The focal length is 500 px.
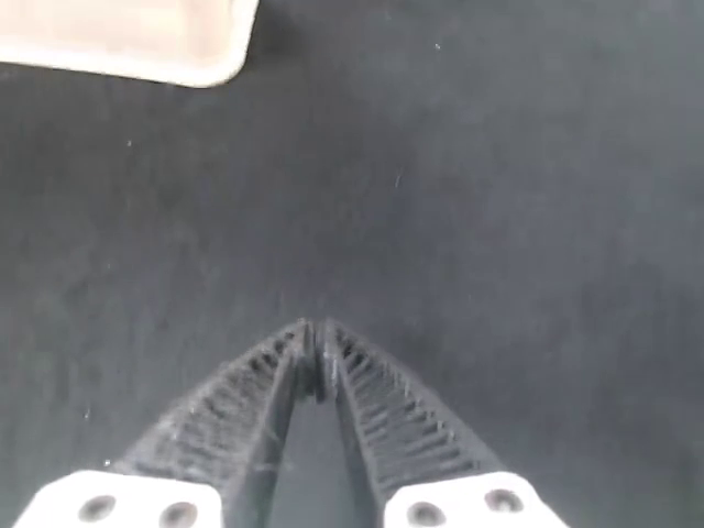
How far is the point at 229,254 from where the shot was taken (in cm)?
18.8

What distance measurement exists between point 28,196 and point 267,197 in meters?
0.09

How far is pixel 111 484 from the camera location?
76mm

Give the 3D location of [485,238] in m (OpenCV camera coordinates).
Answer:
(0.055, -0.007, 0.195)

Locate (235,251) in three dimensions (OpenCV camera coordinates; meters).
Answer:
(-0.042, -0.002, 0.189)

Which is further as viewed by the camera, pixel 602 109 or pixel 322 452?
pixel 602 109

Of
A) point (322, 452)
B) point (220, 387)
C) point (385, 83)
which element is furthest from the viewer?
point (385, 83)

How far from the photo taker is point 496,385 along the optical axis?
177 millimetres

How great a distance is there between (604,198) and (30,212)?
225 mm

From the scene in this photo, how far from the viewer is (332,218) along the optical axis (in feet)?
0.64

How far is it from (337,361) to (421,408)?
0.080 feet

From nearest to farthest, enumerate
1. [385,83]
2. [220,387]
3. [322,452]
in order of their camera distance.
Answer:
[220,387], [322,452], [385,83]

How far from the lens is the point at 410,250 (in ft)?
0.63

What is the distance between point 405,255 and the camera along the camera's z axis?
191 mm

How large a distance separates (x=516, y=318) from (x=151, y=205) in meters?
0.14

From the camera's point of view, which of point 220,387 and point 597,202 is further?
point 597,202

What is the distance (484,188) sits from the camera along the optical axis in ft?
0.66

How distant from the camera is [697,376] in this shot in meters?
0.18

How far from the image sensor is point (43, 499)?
7.3cm

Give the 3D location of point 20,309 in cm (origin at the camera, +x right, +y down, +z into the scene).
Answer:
(-11.4, 1.9, 17.6)

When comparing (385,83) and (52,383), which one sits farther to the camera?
(385,83)

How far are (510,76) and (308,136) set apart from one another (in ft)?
0.31

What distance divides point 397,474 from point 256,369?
4.1cm
